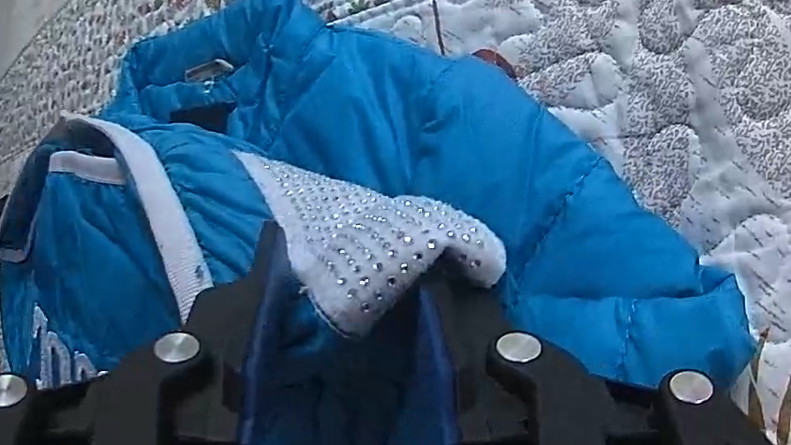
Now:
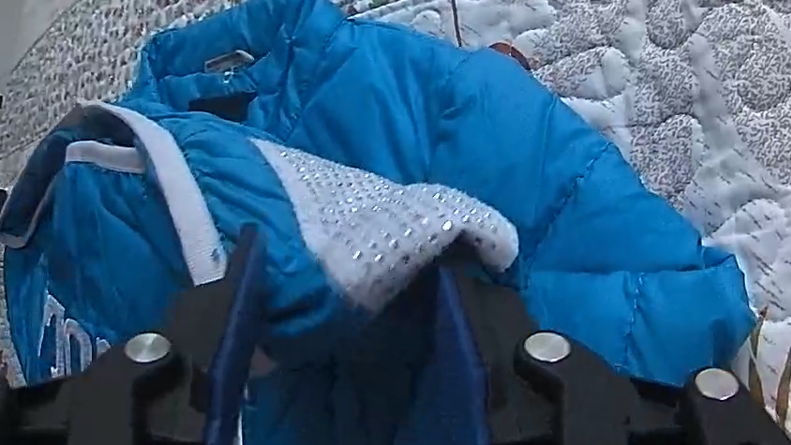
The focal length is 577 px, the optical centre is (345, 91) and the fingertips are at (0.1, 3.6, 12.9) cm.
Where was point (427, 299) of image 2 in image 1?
[410, 317]
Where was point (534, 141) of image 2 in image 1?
[521, 154]
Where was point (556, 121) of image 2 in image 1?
[543, 133]
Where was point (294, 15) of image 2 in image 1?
[271, 22]
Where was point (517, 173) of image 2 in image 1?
[503, 189]
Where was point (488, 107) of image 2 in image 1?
[472, 118]
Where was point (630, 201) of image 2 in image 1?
[622, 221]
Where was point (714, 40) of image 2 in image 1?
[711, 45]
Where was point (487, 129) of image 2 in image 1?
[471, 141]
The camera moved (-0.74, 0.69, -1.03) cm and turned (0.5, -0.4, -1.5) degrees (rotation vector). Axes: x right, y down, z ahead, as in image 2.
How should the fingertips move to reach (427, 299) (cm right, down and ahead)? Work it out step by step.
In image 1: (410, 317)
Lens distortion: too large to triangulate
Depth by eye ≈ 12.1 cm
Right of the camera ≈ 1.8 cm
Down from the camera ≈ 4.6 cm
From the fingertips = (right, down, depth) − fingertips = (1.8, 4.6, 12.1) − (0.1, 3.6, 12.9) = (1.7, 1.0, -0.8) cm
Between the fingers? yes
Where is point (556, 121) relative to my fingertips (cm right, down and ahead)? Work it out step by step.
In image 1: (543, 133)
Lens distortion: too large to triangulate
Depth by eye ≈ 18.2 cm
Right of the camera ≈ 7.0 cm
Down from the camera ≈ 1.0 cm
From the fingertips = (right, down, depth) − fingertips = (7.0, 1.0, 18.2) − (0.1, 3.6, 12.9) = (6.9, -2.6, 5.3) cm
Between the fingers? no
